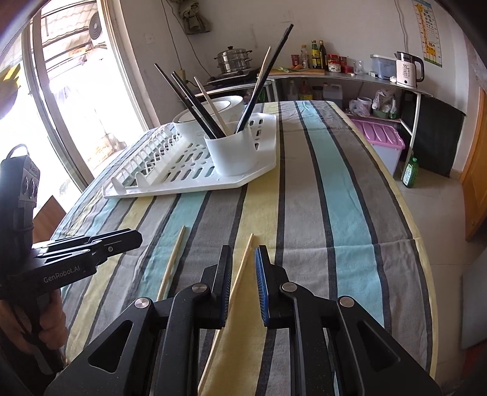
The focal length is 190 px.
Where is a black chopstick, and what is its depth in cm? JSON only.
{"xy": [247, 113], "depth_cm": 22.5}
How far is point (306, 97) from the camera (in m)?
1.248
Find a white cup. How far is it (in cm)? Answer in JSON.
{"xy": [234, 153], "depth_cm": 24.5}
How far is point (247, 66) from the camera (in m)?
1.136
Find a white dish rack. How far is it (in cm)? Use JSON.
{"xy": [166, 165], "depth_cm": 36.0}
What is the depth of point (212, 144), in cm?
24.0
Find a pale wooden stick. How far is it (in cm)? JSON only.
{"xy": [218, 333], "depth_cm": 13.1}
